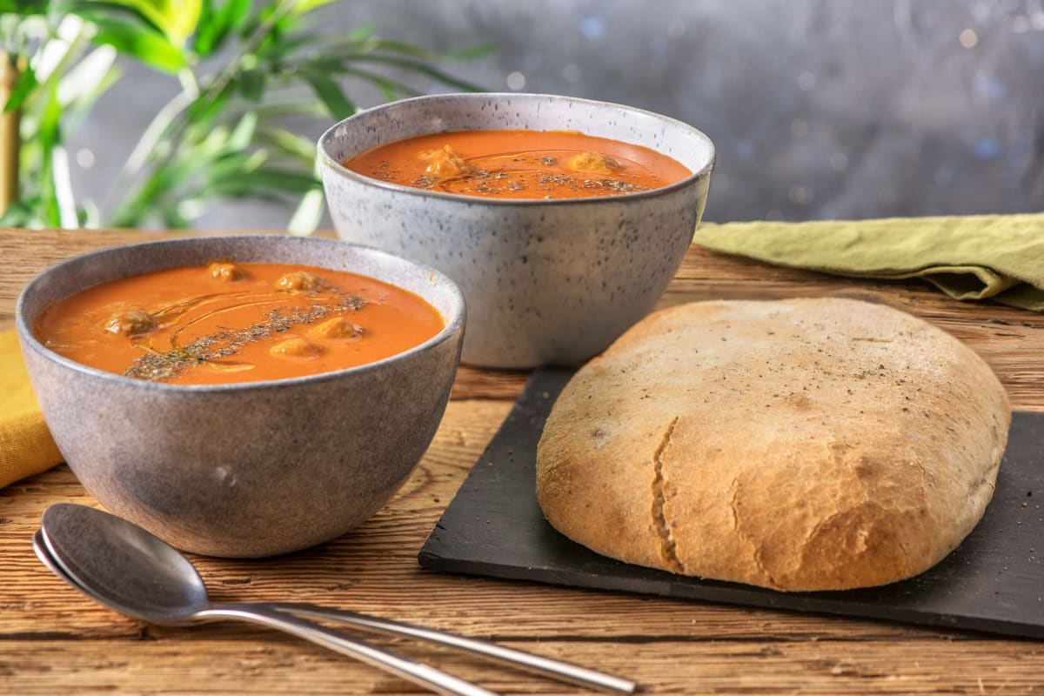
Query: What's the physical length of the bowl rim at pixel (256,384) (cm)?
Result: 15
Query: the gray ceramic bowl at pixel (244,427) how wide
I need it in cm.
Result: 13
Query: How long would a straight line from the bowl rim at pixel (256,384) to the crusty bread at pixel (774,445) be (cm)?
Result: 18
